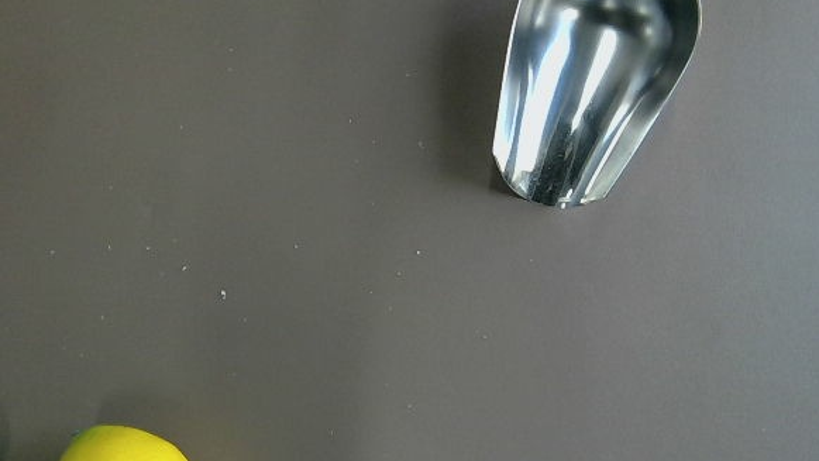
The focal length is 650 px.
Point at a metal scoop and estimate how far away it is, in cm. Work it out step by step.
Location: (606, 28)
Edges: (512, 31), (679, 78)
Apparent size = sqrt((679 - 512)^2 + (78 - 31)^2) = 173 px
Physical size: about 9.4 cm
Depth = focal length * physical size / apparent size = 650 * 9.4 / 173 = 35.3 cm
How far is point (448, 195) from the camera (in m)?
0.378
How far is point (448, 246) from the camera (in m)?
0.376
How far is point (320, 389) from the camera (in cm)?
36.8
